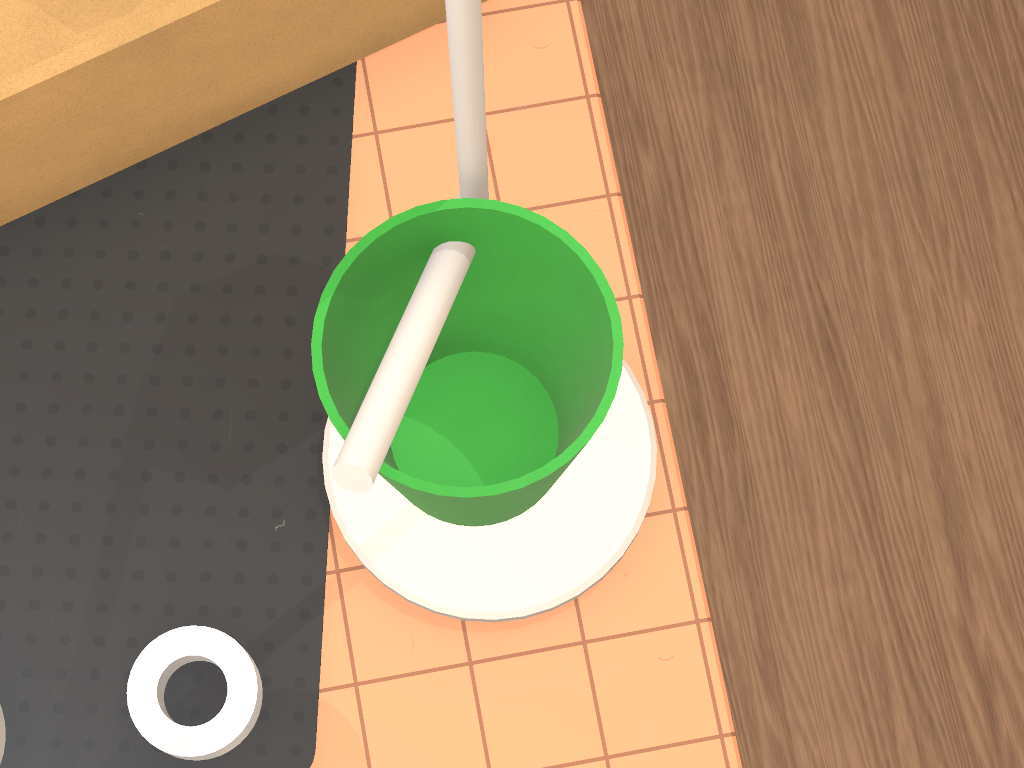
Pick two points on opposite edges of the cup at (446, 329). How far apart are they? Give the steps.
Physical size ≈ 8.9 cm
Edge pixels: (352, 247), (582, 448)
Apparent size = √((582 − 352)² + (448 − 247)²) = 305 px
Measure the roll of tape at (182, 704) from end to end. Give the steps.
Physical size ≈ 5.9 cm
Edge pixels: (147, 740), (241, 646)
Apparent size = √((241 − 147)² + (740 − 646)²) = 133 px
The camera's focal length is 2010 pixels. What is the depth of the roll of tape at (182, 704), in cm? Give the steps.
Depth = focal length × physical size / apparent size = 2010 × 5.9 / 133 = 89.2 cm
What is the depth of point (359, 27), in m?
0.98
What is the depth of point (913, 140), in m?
1.97
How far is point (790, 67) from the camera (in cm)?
199.5
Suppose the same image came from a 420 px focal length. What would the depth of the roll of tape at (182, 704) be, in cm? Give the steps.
Depth = focal length × physical size / apparent size = 420 × 5.9 / 133 = 18.6 cm
